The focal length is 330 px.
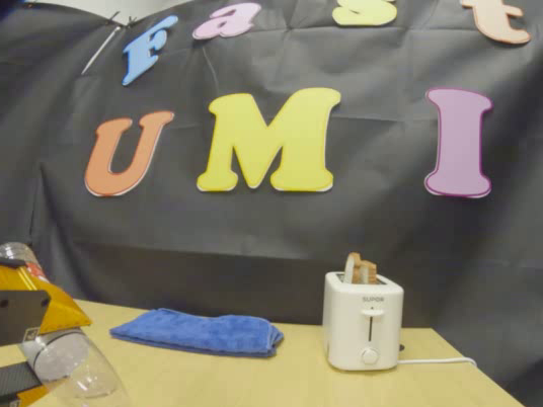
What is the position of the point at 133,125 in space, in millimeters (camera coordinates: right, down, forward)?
(-448, -310, 987)

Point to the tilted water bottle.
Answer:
(86,374)

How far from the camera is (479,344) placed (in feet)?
2.079

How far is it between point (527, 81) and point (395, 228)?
0.591 m

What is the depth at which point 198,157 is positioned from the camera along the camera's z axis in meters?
0.929

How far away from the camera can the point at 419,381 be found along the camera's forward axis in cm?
45.3

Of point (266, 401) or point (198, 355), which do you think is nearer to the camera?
point (266, 401)

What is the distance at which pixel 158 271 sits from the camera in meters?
0.913

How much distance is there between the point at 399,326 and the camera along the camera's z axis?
0.520 meters

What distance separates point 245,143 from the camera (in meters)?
0.901

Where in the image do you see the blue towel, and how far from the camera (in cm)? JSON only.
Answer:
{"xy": [198, 332], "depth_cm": 67.6}

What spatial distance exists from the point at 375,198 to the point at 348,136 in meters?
0.196

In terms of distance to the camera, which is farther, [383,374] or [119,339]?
[119,339]

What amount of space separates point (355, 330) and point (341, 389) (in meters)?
0.122

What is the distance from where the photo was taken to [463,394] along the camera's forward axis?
1.242ft

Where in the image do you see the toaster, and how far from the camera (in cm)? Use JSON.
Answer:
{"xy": [363, 320], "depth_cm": 52.2}

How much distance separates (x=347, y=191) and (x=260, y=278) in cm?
33.0

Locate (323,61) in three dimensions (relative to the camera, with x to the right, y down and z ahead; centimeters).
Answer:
(11.3, -47.3, 88.3)

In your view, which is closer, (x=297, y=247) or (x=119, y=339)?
(x=119, y=339)

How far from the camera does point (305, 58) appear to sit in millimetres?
900
